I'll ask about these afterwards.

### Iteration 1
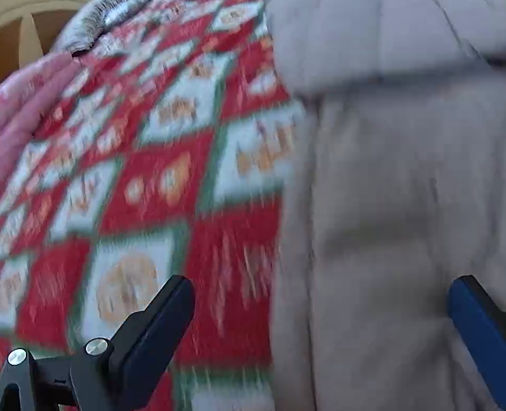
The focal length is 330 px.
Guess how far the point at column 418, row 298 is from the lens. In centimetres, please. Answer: 9.7 centimeters
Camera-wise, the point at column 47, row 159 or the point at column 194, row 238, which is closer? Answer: the point at column 194, row 238
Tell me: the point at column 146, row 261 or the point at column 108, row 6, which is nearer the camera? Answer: the point at column 146, row 261
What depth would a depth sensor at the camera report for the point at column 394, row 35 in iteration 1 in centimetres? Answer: 15.8 centimeters

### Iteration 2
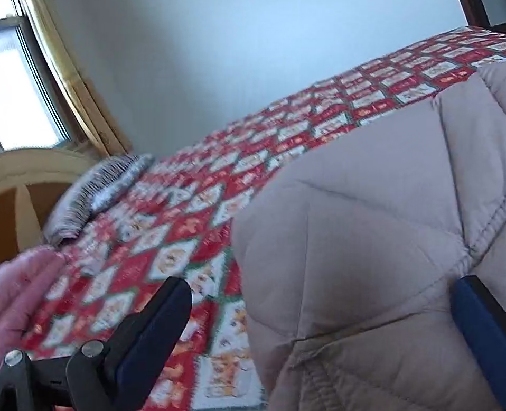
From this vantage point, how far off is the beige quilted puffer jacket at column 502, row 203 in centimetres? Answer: 9.6 centimeters
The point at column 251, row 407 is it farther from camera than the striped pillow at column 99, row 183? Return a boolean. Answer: false
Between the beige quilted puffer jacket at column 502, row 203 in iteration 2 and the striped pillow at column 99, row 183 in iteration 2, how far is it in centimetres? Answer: 145.2 centimeters
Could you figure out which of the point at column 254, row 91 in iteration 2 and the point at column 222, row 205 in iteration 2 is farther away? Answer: the point at column 254, row 91 in iteration 2
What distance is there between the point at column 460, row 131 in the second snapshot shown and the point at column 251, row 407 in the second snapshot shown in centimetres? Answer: 22.8 centimeters
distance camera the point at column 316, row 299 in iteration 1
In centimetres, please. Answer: 11.5 centimeters
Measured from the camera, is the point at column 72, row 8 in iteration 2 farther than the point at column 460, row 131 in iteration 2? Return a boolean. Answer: true
